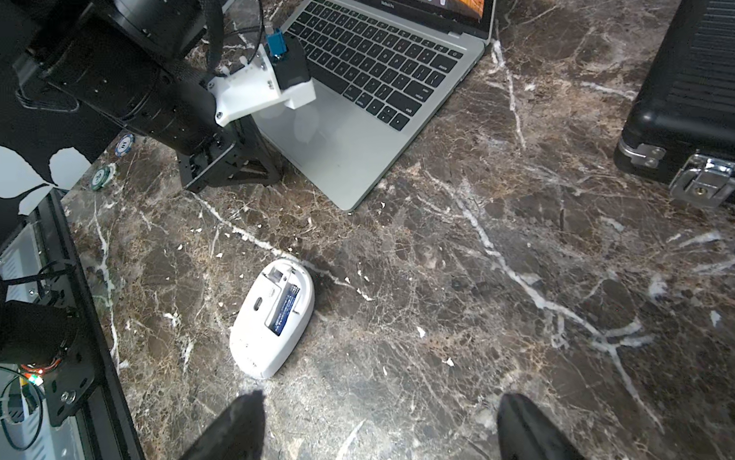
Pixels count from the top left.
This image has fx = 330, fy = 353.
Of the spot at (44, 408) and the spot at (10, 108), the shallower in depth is the spot at (44, 408).
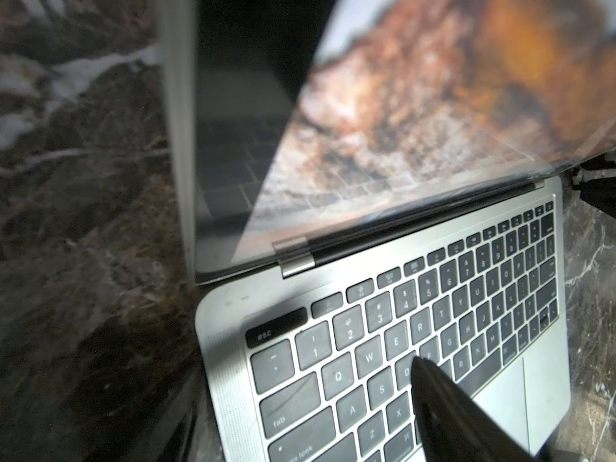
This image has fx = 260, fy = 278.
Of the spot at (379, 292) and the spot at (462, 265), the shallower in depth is the spot at (379, 292).
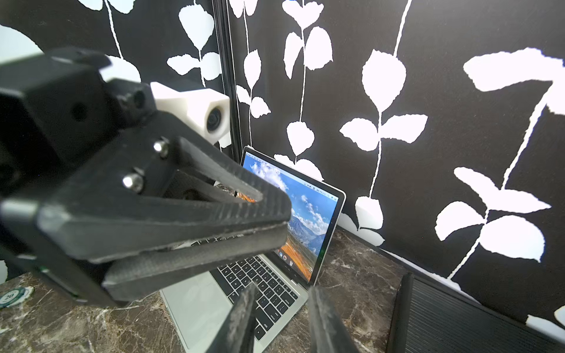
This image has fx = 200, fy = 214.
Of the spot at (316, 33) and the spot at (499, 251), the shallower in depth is the spot at (499, 251).
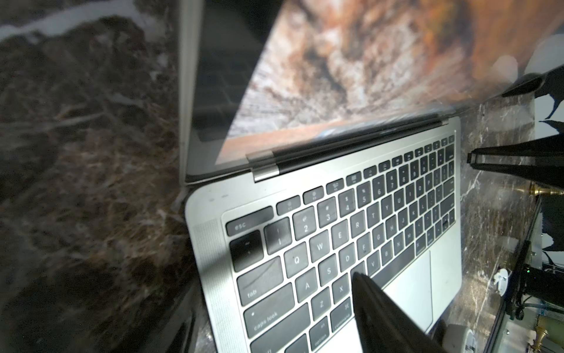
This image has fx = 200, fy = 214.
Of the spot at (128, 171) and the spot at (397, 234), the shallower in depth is the spot at (128, 171).
